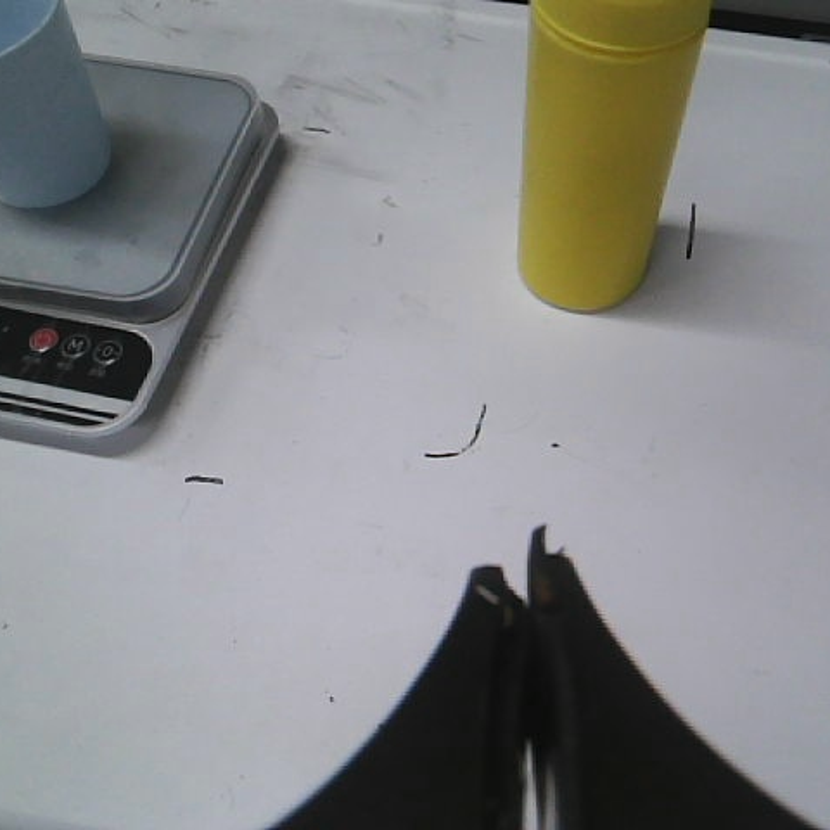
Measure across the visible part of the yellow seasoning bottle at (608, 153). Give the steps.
Real size ≈ 5.8 cm
Endpoints: (525, 149), (672, 157)
Size in the image = √((672 - 525)² + (157 - 149)²) = 147 px
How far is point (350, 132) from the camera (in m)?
0.472
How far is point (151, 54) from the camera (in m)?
0.499
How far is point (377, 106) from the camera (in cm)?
48.4
